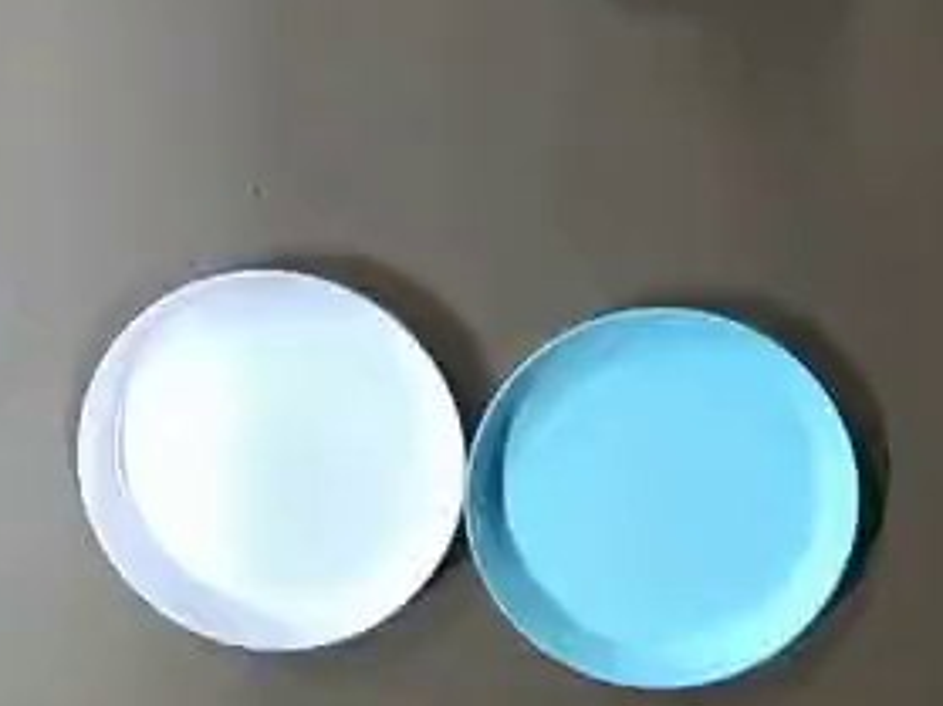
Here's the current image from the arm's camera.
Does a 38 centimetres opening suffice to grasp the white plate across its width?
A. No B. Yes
B
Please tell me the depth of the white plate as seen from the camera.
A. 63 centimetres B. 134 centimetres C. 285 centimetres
A
